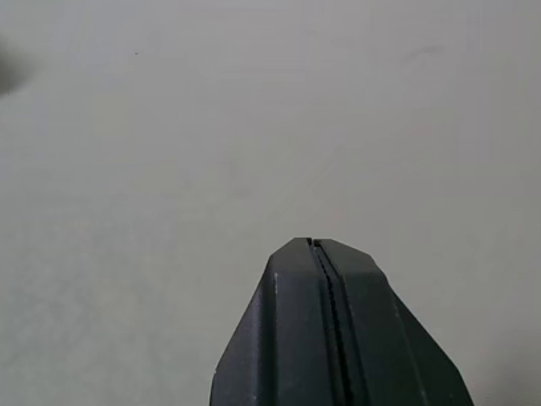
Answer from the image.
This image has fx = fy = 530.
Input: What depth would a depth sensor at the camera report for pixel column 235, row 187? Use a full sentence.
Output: The camera's distance to pixel column 235, row 187 comes out to 17.8 centimetres.
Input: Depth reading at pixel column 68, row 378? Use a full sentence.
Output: Relative to the camera, pixel column 68, row 378 sits at a depth of 13.5 centimetres.
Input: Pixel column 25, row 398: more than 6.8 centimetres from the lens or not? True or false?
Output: True.
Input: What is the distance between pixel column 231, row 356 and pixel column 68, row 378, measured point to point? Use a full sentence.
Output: The vector from pixel column 231, row 356 to pixel column 68, row 378 has a length of 8.5 centimetres.
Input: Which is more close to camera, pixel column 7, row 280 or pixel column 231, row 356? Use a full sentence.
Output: Depth-wise, of pixel column 7, row 280 and pixel column 231, row 356, the nearer is pixel column 231, row 356.
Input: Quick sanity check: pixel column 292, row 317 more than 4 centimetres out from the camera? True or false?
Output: True.
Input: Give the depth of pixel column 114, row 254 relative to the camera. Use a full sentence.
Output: From the viewpoint of this photo, pixel column 114, row 254 is 16.5 centimetres away.
